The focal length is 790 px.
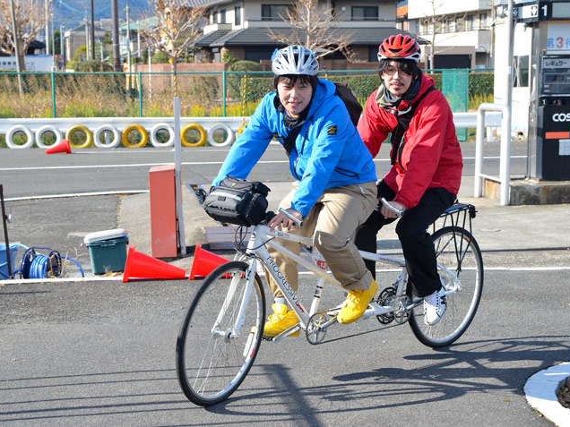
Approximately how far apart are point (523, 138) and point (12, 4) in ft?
95.6

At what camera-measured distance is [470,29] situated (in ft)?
220

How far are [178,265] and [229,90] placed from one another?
19.5 meters

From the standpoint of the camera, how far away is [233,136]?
878 inches

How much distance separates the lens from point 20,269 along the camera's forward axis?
7.61m

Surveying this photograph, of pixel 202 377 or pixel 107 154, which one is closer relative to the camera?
pixel 202 377

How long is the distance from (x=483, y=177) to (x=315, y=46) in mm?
31612

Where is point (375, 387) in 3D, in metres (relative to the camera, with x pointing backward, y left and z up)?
(-4.66, -0.53, -1.03)

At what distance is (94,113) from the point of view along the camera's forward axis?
85.0 feet

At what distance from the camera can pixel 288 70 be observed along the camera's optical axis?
4266mm

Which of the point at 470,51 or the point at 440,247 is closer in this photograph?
the point at 440,247

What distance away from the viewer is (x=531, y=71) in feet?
36.6

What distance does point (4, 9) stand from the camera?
56.4 meters

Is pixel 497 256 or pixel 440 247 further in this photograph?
pixel 497 256

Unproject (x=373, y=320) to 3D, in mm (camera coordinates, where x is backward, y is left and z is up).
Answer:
(-5948, -667, -805)

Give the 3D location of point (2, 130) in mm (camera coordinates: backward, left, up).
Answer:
(-21811, 7777, 2293)

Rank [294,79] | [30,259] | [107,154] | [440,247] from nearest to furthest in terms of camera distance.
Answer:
1. [294,79]
2. [440,247]
3. [30,259]
4. [107,154]

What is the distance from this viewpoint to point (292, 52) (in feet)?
14.1

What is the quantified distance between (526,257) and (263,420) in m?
4.69

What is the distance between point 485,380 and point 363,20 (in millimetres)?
59552

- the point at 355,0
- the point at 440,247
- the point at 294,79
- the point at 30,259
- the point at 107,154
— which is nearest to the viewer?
the point at 294,79

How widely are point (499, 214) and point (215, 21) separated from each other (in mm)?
61952

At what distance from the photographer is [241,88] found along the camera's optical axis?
26.5 m
